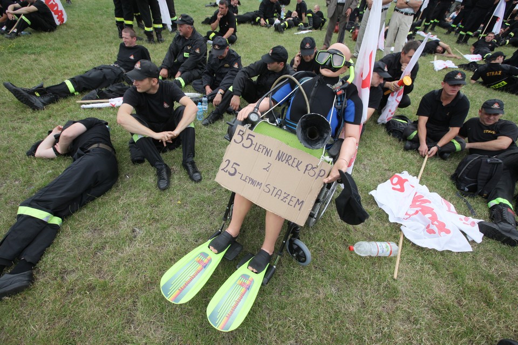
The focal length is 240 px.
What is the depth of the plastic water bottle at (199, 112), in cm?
493.8
